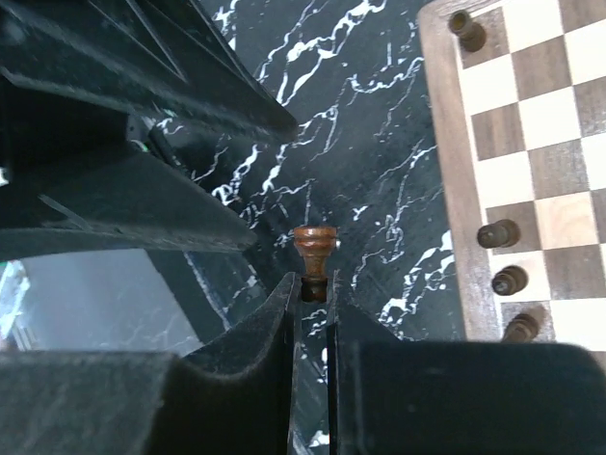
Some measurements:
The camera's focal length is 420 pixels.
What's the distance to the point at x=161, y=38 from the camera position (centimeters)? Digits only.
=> 12.9
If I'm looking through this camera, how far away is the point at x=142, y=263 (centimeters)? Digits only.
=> 55.2
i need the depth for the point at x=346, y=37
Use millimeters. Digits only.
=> 349
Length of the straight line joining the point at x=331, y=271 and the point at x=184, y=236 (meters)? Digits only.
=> 0.220
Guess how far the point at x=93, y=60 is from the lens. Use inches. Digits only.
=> 4.3
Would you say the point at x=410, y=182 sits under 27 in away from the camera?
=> yes
